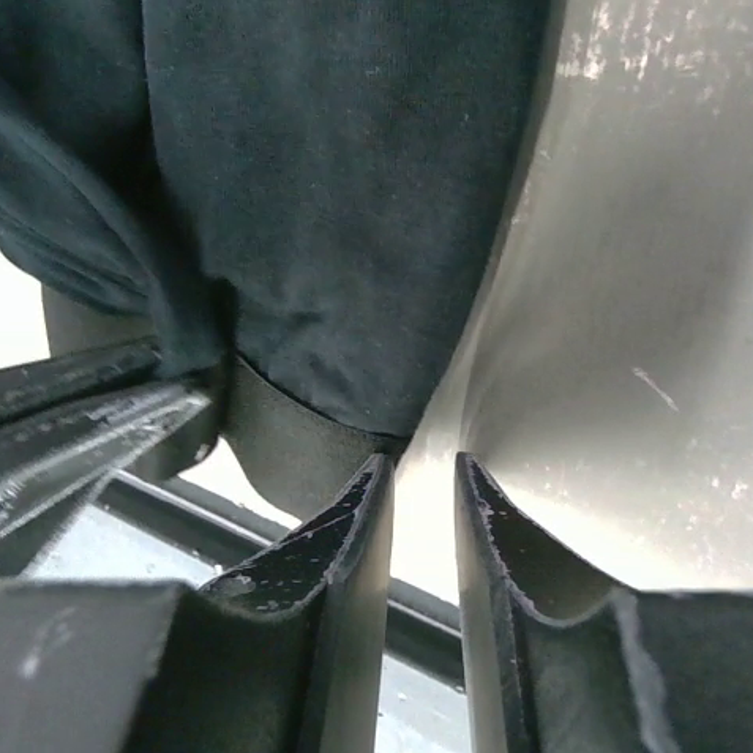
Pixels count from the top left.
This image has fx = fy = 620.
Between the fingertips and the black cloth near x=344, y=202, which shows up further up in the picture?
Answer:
The black cloth near x=344, y=202
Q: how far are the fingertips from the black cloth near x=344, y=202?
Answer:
Around 6.4 cm
